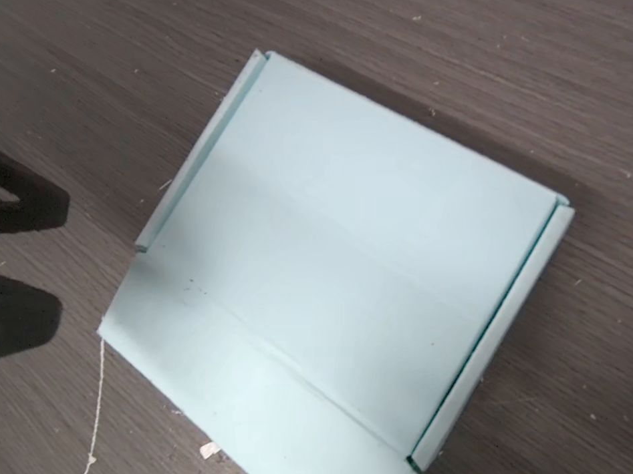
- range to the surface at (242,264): 0.191 m
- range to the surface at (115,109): 0.309 m
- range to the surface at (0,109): 0.352 m
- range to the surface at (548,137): 0.196 m
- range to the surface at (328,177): 0.187 m
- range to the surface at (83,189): 0.301 m
